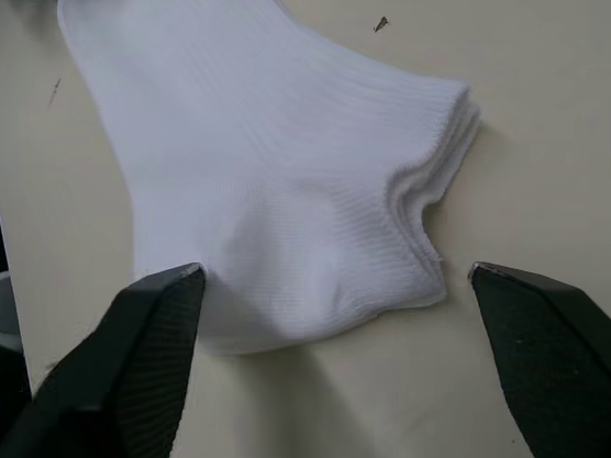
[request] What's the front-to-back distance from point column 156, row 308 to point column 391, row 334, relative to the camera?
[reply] about 3.2 cm
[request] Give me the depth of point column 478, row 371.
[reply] about 9.4 cm
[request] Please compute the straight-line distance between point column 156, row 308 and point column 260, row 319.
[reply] about 3.8 cm
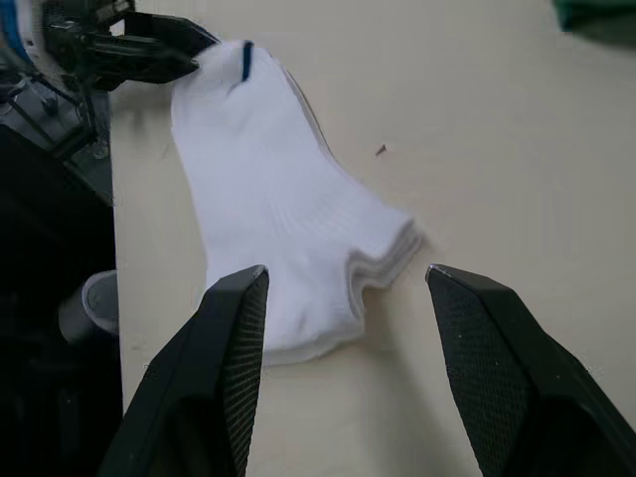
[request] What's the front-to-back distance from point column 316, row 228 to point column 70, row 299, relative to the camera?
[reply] about 21.1 cm
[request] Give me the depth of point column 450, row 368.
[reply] about 9.2 cm
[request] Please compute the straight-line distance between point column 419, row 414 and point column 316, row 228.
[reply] about 8.5 cm
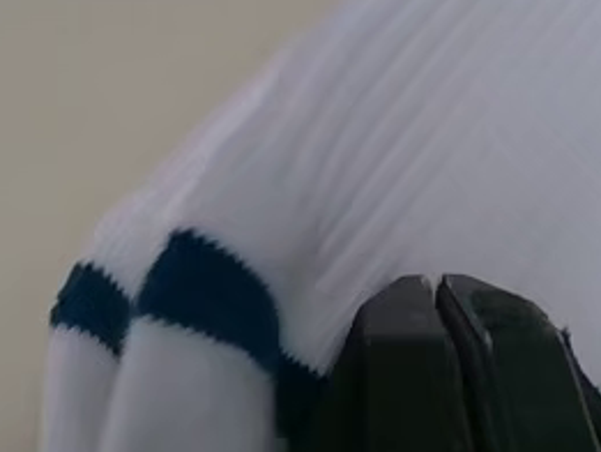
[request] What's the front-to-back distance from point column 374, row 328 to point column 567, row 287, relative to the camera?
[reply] about 2.7 cm
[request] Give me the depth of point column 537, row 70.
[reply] about 11.4 cm
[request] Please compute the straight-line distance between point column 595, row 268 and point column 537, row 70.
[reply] about 2.7 cm
